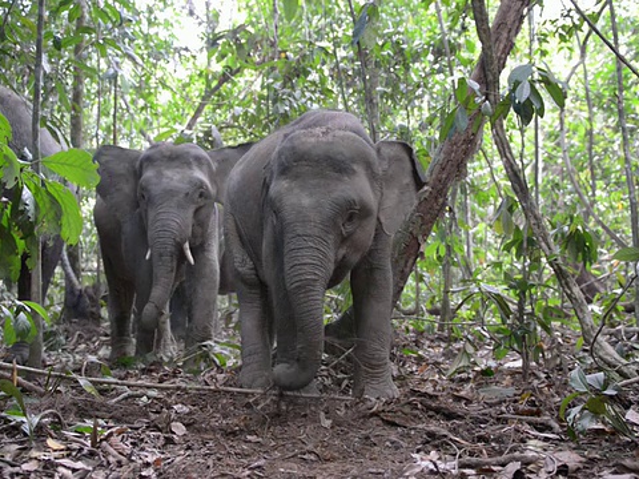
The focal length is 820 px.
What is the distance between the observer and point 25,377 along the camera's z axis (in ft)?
16.6

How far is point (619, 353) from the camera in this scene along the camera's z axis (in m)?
4.95

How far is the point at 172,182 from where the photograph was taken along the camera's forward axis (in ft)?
24.6

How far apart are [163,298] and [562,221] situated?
11.2 ft

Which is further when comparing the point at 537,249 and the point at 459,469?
the point at 537,249

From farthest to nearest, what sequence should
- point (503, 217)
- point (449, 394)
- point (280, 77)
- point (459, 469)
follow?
point (280, 77) → point (503, 217) → point (449, 394) → point (459, 469)

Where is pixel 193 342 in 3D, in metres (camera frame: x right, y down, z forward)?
(-1.11, 0.91, 7.26)

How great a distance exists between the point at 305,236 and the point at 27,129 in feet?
13.2

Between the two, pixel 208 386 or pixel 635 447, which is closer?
pixel 635 447

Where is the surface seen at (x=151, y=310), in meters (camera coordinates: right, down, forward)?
(-1.39, 0.59, 6.76)

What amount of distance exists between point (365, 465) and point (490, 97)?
2.66 meters

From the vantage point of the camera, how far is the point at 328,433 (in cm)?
416

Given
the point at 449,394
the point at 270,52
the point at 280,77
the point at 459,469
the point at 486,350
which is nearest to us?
the point at 459,469

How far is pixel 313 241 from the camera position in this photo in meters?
4.43

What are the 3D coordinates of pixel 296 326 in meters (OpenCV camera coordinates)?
(-0.13, 0.48, 4.50)

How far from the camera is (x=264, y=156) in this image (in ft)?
17.5

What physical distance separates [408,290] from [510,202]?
7.36 meters

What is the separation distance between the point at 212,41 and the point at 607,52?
10.0 meters

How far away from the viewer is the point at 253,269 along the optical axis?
17.7 ft

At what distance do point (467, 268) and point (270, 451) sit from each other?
16.7 ft

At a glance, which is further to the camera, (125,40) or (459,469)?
(125,40)

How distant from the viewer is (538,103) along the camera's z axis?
3922 millimetres

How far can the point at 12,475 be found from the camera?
10.5 ft
